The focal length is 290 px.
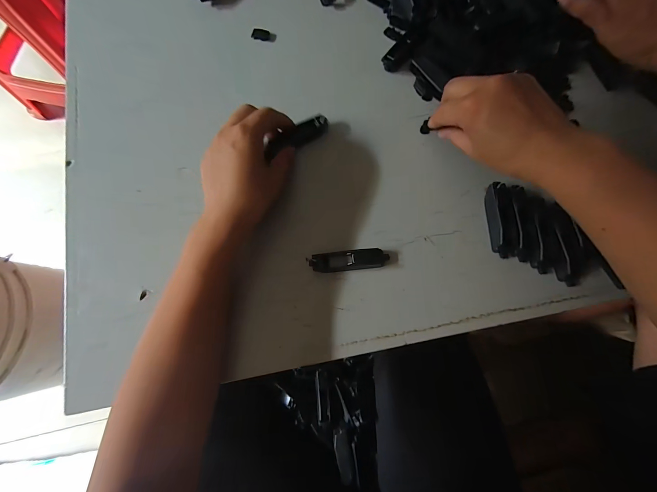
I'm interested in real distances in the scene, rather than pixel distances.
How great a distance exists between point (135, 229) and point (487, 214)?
36.3 centimetres

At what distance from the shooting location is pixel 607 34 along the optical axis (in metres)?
0.304

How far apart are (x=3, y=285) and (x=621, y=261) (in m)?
0.855

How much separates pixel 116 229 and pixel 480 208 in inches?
14.68

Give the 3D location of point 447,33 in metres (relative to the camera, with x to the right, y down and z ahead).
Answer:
(0.133, -0.238, 0.324)

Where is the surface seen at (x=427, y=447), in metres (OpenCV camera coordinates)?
(0.132, 0.269, 0.387)

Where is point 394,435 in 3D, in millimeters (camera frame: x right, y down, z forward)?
(88, 256, 392)

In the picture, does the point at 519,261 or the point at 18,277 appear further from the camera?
the point at 18,277

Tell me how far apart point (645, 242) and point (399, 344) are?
0.187 metres

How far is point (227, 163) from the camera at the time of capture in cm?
24.2

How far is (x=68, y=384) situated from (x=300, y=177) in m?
0.285

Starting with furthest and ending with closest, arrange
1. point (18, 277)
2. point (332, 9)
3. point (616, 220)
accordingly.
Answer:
point (18, 277)
point (332, 9)
point (616, 220)

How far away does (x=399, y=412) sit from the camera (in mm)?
401

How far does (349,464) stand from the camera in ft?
1.255

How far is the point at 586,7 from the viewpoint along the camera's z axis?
0.299 meters

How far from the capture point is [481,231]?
0.991 feet

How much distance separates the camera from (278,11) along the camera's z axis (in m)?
0.364

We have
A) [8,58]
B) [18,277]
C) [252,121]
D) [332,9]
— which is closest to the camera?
[252,121]

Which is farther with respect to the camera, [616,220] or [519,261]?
[519,261]

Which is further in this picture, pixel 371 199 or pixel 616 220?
pixel 371 199

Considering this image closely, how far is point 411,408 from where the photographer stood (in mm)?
403

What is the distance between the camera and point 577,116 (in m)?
0.334

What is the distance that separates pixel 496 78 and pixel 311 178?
7.02 inches
